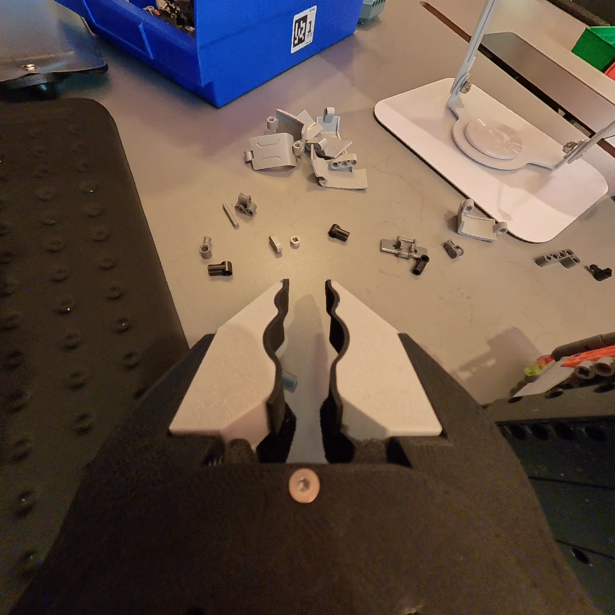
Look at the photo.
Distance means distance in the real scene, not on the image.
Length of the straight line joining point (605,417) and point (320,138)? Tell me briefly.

That's roughly 25.0 cm.

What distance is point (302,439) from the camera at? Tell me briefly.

Point (302,439) sits about 14.6 cm away.

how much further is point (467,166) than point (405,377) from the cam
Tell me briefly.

Estimated 18.4 cm.

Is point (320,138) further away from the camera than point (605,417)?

yes

